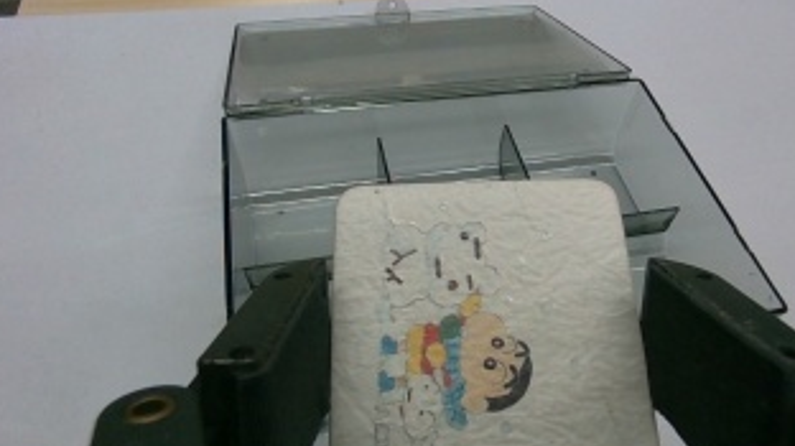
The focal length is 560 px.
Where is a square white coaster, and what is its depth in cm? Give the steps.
Pixel: (490, 368)
Opposite edges: (335, 337), (638, 325)
Apparent size = √((638 − 335)² + (337 − 325)²) = 303 px
Actual size ≈ 5.2 cm
Depth = focal length × actual size ÷ apparent size = 560 × 5.2 ÷ 303 = 9.6 cm
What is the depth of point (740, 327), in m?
0.07
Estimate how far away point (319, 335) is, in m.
0.09
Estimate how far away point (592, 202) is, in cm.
10.2
